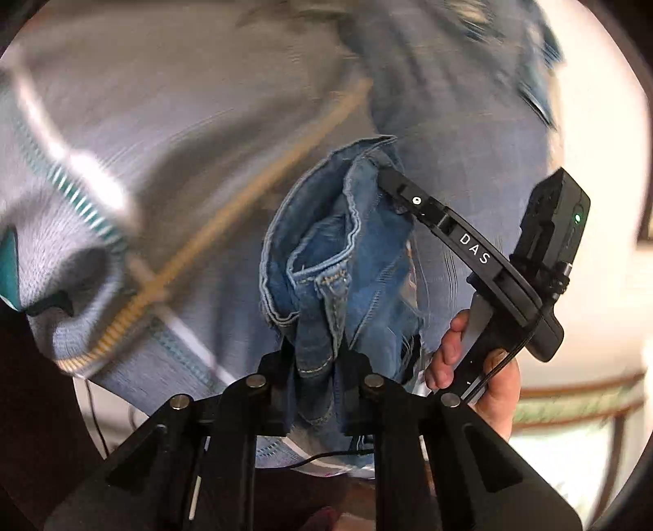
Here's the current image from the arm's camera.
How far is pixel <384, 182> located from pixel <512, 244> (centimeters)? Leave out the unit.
53.6
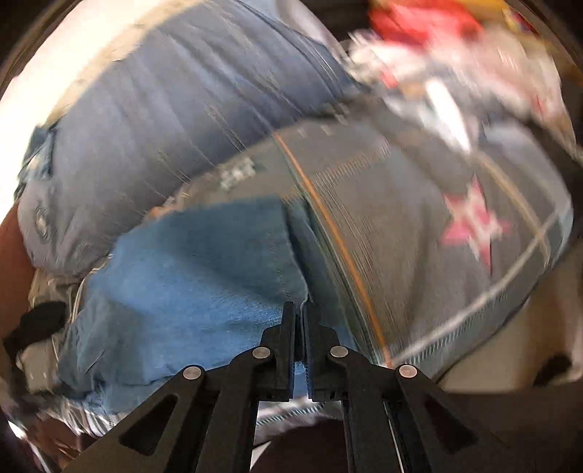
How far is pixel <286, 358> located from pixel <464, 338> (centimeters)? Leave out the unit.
16.2
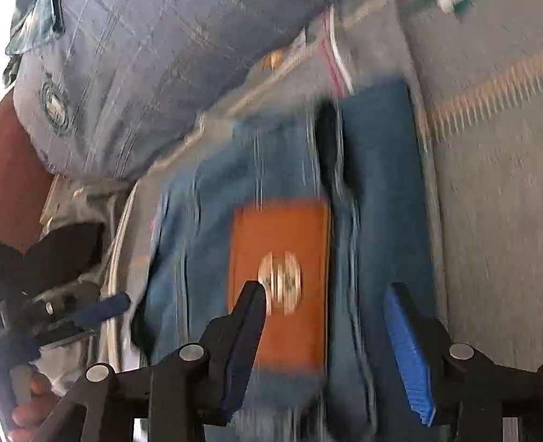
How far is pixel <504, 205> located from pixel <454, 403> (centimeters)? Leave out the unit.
9.5
